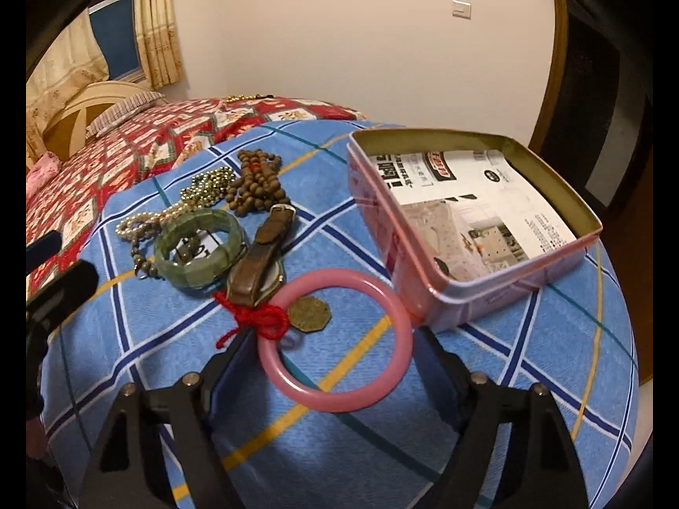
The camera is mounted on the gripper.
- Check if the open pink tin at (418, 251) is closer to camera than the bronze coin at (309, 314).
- yes
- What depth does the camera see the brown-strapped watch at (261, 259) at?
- 5.2 inches
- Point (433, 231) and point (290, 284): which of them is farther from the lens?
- point (433, 231)
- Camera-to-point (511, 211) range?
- 6.5 inches
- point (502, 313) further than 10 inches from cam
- no
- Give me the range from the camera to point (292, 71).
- 46.2 inches
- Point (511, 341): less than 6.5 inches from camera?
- yes
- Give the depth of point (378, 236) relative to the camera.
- 5.7 inches
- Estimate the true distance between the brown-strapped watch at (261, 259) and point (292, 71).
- 65.6 inches
